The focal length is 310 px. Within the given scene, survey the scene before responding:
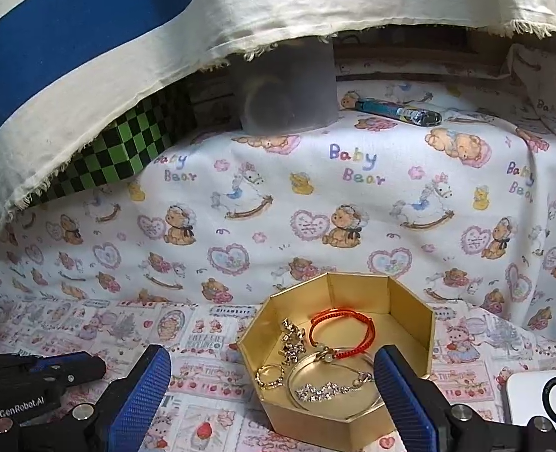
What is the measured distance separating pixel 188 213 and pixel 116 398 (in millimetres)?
179

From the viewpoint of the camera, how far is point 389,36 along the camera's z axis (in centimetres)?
29.4

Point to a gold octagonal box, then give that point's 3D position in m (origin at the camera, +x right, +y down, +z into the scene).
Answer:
(412, 329), at (0.097, 0.071, 0.198)

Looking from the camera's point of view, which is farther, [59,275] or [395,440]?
[59,275]

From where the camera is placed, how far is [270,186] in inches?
8.51

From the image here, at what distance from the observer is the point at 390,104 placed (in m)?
0.22

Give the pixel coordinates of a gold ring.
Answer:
(269, 375)

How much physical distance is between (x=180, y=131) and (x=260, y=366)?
0.708ft

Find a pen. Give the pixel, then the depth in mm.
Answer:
(399, 110), 203 mm

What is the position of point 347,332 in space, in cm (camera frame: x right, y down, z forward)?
(5.3, 8.0, 22.0)

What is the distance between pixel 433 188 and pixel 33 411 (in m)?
0.28

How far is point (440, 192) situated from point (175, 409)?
0.779 feet

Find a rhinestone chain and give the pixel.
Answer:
(326, 392)

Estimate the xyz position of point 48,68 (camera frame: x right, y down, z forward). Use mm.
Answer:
(-131, -97, 126)

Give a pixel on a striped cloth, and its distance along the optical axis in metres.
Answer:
[122,25], 0.150 metres

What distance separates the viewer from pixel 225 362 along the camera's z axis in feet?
0.71

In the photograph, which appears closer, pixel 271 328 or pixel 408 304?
pixel 408 304

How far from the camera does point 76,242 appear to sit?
271 millimetres

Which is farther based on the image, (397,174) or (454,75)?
(454,75)

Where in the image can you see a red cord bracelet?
(344, 324)

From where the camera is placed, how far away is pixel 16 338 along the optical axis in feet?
0.86

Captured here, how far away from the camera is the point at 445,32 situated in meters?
0.28

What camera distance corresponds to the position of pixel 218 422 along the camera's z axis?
0.17m
